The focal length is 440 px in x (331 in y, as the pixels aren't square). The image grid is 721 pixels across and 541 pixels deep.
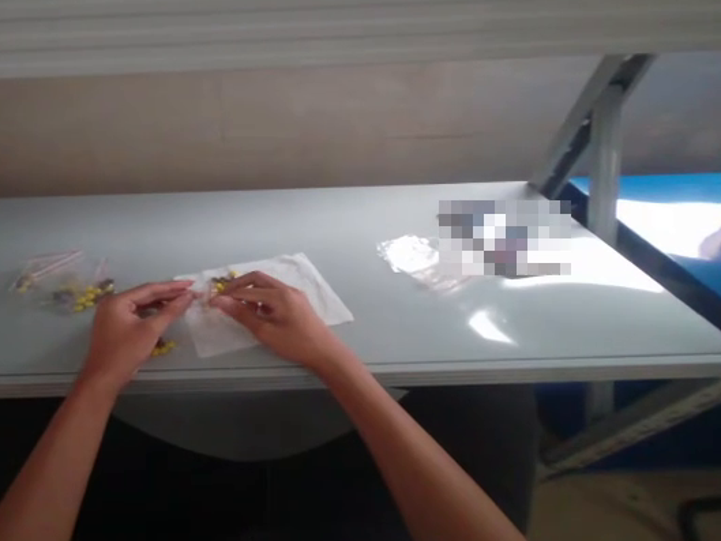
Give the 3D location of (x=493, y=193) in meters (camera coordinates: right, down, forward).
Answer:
(0.200, -0.164, 0.744)

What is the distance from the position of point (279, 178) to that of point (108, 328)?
2.475 feet

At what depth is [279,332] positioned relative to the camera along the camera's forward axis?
419mm

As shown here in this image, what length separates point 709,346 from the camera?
57.3 centimetres

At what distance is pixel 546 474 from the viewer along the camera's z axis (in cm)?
95.6

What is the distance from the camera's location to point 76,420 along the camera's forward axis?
347 millimetres

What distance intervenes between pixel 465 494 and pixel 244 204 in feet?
1.582

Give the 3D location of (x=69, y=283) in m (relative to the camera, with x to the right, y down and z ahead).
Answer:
(-0.342, 0.031, 0.469)

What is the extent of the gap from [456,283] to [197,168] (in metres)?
0.660

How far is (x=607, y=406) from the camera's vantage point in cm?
80.5

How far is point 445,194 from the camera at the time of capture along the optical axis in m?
0.712

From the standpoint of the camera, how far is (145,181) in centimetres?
89.5

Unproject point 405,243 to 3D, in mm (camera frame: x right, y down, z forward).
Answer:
(55, -49, 618)

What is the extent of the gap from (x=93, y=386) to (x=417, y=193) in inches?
21.41

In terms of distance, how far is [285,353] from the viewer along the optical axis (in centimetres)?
42.2

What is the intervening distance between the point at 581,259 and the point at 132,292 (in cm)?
56.4

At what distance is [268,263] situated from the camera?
562 mm
